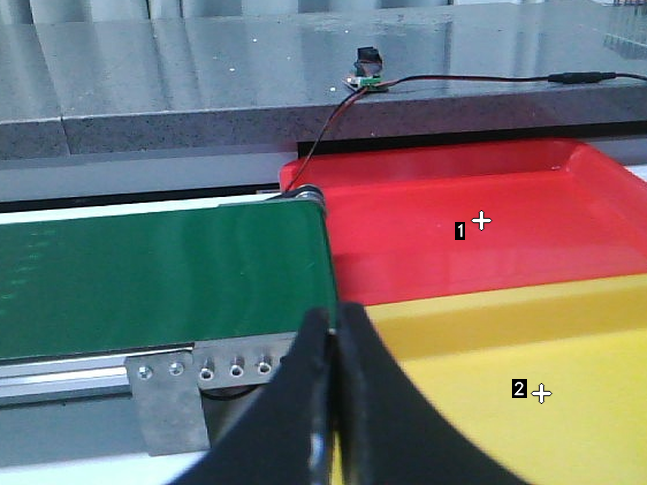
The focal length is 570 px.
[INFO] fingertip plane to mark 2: 0.18m
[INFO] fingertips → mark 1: 0.43m
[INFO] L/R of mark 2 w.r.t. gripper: Right
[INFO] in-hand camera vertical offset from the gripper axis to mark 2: Down 0.16m
